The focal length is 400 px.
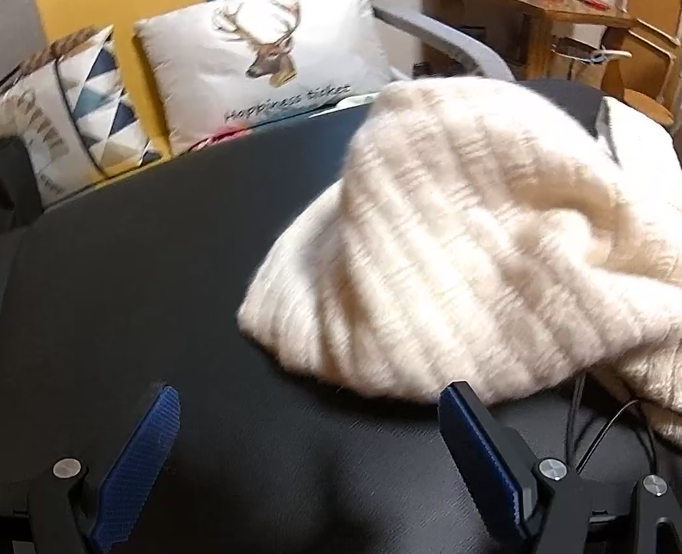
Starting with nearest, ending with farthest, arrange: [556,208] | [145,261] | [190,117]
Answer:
[556,208], [145,261], [190,117]

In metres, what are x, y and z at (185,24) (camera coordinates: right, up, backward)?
(-0.182, 0.312, -0.384)

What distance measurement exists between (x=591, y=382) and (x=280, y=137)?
0.356 meters

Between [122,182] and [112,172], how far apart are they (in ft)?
0.385

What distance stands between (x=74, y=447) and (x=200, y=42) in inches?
17.74

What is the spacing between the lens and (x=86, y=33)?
34.6 centimetres

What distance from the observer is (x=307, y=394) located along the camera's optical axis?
0.220 metres

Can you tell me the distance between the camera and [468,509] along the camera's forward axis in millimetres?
174

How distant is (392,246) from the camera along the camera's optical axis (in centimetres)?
16.1

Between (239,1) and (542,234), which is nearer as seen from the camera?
(542,234)

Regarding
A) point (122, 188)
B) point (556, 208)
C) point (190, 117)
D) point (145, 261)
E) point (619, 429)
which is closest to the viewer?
point (556, 208)

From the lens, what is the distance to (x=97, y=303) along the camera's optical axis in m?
0.270

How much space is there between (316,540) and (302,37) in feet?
1.667

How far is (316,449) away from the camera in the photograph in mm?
199

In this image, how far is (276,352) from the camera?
0.218 meters

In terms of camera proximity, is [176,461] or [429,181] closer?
[429,181]

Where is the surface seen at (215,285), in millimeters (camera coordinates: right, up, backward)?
(-89, -6, -272)

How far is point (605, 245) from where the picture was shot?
135mm

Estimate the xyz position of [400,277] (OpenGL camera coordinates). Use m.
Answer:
(0.025, 0.000, -0.162)

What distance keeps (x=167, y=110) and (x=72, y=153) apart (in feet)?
0.469

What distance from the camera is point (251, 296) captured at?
0.763ft

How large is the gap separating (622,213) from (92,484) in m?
0.189

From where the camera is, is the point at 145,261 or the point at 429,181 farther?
the point at 145,261
